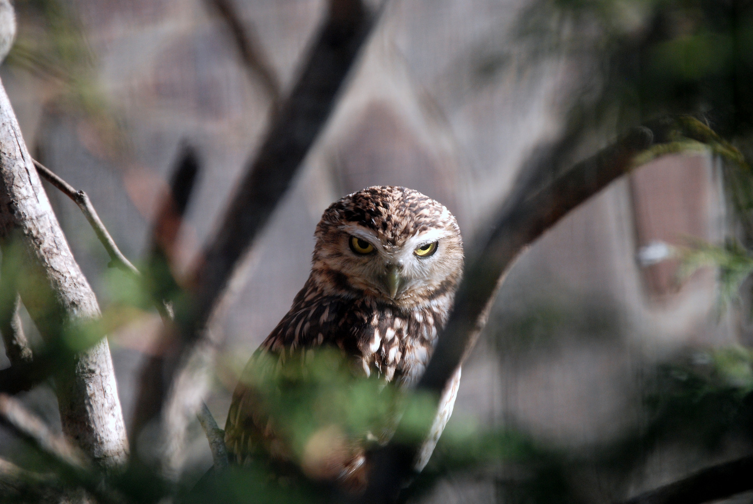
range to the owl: 37.0 cm
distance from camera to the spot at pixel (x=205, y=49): 49.7 cm
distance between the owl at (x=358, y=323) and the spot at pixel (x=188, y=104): 25.9 cm
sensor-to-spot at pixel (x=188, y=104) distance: 51.5 cm
